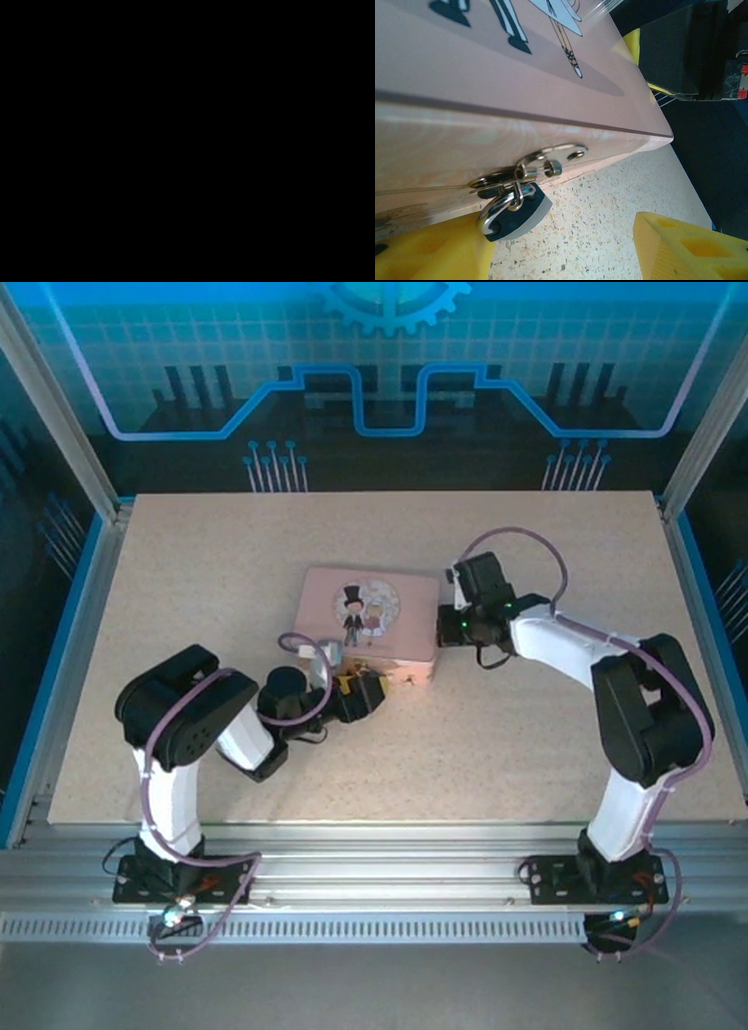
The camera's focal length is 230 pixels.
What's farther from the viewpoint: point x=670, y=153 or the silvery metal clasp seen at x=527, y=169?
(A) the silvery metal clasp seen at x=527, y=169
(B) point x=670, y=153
(B)
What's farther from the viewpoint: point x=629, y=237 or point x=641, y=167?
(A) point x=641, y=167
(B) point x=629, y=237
(A)
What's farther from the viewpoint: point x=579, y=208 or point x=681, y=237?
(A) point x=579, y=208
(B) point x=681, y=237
(A)
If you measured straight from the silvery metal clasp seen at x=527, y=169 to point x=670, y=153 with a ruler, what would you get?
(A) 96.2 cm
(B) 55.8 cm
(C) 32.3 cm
(B)
